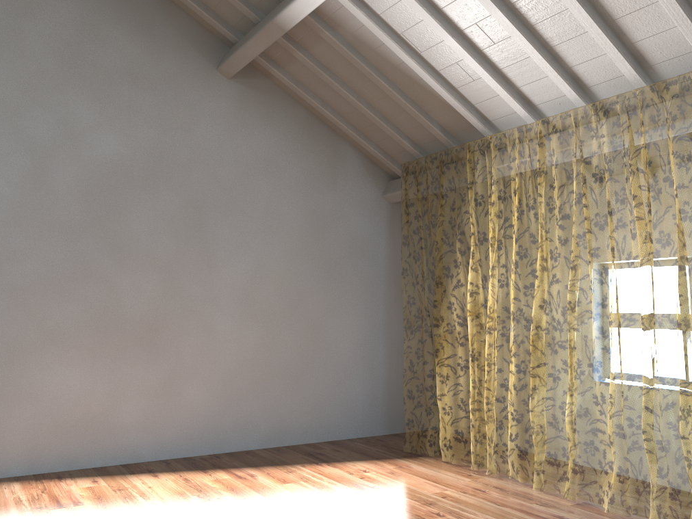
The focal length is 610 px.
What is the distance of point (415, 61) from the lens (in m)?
4.42

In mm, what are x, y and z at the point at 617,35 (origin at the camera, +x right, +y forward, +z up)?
(1605, 3591, 1329)

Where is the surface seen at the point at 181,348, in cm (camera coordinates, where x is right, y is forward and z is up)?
(-133, 491, -72)

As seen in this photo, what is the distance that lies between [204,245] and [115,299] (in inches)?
32.9

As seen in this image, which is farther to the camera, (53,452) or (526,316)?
(526,316)

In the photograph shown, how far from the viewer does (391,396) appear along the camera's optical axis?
602cm

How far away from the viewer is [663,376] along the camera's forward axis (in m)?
11.0

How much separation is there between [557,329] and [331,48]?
9406mm

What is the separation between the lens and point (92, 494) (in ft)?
12.6

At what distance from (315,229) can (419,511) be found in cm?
282

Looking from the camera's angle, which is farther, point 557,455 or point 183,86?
point 557,455

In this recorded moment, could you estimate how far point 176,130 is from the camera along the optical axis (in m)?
5.01

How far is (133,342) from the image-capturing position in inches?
185

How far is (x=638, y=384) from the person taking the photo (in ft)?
37.3

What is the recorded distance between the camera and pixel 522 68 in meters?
4.14

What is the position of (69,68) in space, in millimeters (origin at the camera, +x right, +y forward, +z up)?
(-2088, 4585, 1447)

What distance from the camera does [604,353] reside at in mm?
12037

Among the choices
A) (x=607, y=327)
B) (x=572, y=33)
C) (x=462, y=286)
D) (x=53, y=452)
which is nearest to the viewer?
(x=572, y=33)

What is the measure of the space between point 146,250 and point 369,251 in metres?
2.17

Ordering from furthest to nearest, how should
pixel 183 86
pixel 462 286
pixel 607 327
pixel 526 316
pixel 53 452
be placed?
pixel 462 286 > pixel 526 316 > pixel 607 327 > pixel 183 86 > pixel 53 452

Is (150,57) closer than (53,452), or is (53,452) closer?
(53,452)

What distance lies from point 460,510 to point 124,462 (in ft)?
8.39

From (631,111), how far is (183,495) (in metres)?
11.0
